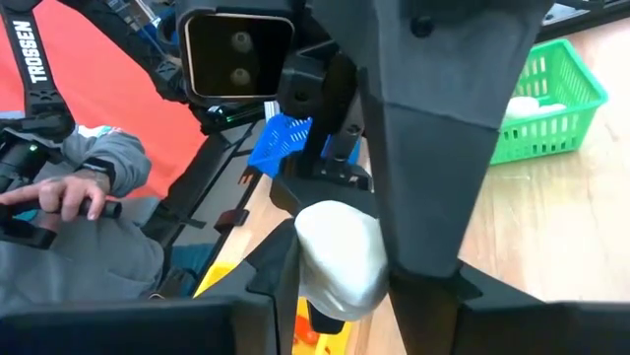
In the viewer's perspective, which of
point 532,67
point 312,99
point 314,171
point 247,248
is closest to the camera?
point 312,99

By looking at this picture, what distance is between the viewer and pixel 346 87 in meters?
0.130

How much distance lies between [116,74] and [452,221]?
97.31 inches

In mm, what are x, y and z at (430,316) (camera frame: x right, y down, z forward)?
(26, 32, 73)

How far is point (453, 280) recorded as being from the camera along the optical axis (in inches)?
2.65

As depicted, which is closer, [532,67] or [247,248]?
[532,67]

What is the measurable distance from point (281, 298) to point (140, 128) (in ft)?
7.755

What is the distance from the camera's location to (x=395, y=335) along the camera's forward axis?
0.245 meters

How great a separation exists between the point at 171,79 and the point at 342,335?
2.072 feet

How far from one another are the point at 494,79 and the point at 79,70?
2.370 meters

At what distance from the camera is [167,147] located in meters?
2.242

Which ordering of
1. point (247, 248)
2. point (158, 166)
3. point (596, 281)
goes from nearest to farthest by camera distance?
point (596, 281)
point (247, 248)
point (158, 166)

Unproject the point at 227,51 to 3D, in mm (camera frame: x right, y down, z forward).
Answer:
(-37, -53, 132)

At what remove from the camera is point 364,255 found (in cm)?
8.3

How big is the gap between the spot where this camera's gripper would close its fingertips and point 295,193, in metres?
0.050

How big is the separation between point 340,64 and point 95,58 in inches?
94.11

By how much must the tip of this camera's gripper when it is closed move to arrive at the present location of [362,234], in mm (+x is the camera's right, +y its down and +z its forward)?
(2, -3, -22)

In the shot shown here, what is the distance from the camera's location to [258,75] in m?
0.145

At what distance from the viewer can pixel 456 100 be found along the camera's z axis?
7.1cm

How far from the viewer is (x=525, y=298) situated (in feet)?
0.200

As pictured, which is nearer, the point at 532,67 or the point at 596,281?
the point at 596,281

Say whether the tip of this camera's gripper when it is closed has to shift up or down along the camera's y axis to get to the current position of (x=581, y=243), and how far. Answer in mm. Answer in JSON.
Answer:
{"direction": "down", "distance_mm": 28}

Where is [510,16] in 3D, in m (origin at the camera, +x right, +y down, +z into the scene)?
(0.046, -0.039, 0.075)

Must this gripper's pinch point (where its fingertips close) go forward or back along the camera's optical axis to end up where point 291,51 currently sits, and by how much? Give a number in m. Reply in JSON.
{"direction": "forward", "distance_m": 0.028}

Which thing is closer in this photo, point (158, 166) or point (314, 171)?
point (314, 171)

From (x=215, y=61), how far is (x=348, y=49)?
0.075 metres

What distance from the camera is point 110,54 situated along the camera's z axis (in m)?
2.033
